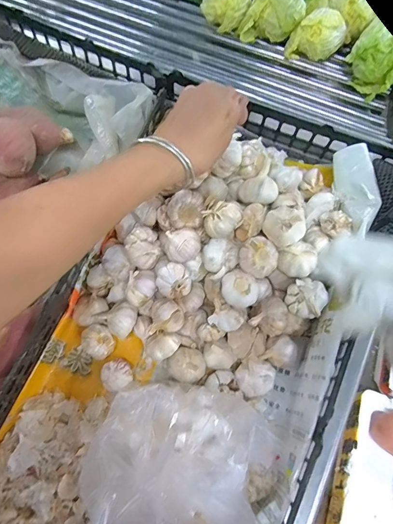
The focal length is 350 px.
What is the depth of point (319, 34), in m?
0.759
